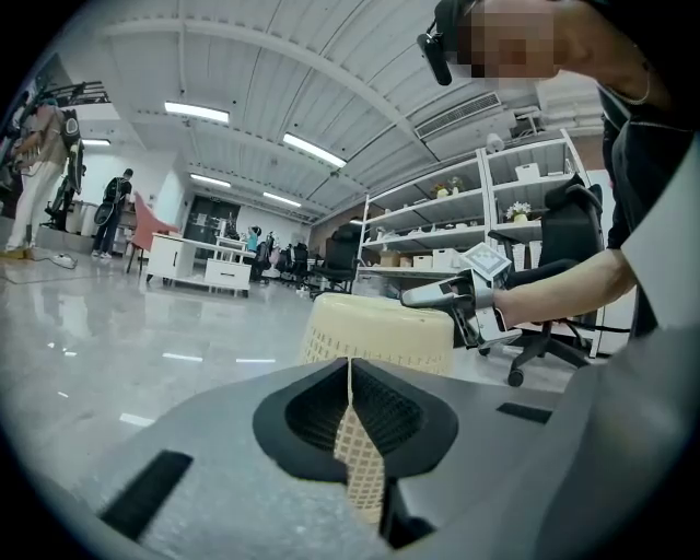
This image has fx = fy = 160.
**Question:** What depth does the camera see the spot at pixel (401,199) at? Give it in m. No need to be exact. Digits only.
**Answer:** 2.7

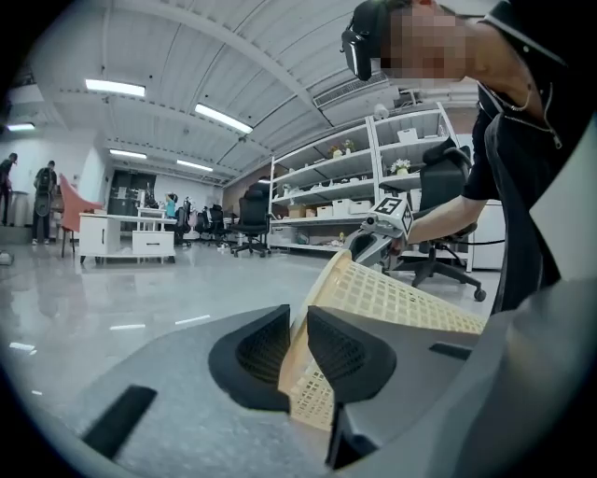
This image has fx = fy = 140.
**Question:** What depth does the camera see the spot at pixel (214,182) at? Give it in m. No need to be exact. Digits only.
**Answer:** 5.4

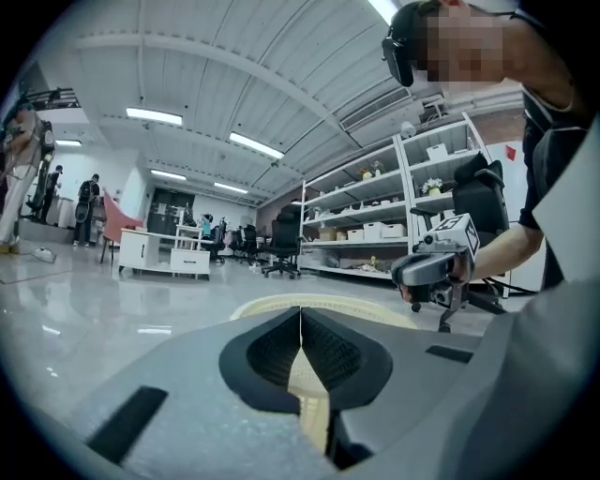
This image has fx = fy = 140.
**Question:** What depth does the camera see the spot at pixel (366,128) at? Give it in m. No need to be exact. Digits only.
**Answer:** 2.0

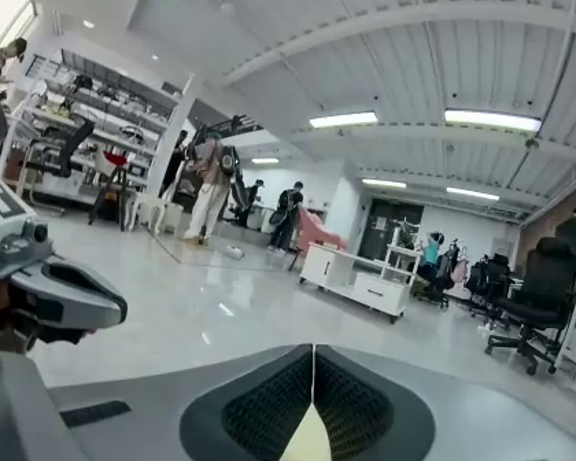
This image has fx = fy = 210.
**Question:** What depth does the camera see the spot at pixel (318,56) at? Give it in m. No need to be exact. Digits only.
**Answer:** 2.5

